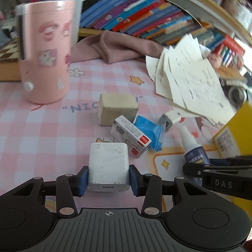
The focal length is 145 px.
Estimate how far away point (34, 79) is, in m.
0.18
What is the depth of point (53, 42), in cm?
14.6
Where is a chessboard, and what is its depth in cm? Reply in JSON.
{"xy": [2, 62], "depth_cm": 20.4}
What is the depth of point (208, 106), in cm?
33.5
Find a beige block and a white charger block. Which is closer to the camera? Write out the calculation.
Beige block: pixel (117, 111), depth ≈ 19.6 cm
White charger block: pixel (108, 163), depth ≈ 13.9 cm
Compare the depths: 13.9 < 19.6
Closer to the camera: white charger block
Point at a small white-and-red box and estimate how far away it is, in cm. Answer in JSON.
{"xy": [132, 136], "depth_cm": 18.2}
